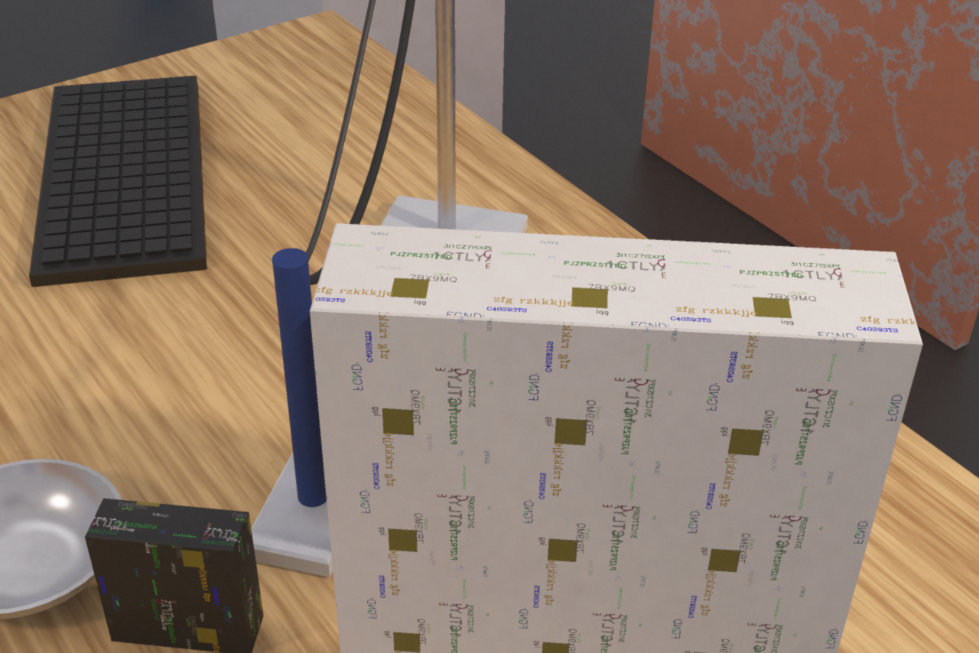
Looking at the box @ (x=176, y=575) and the keyboard @ (x=121, y=183), the one further back is the keyboard.
Of the spot at pixel (x=199, y=555) and the spot at pixel (x=902, y=270), the lower depth value goes to the spot at pixel (x=199, y=555).
The camera depth at the spot at pixel (x=189, y=238) is 102cm.
The range from the camera to the spot at pixel (x=44, y=459) is 81cm.
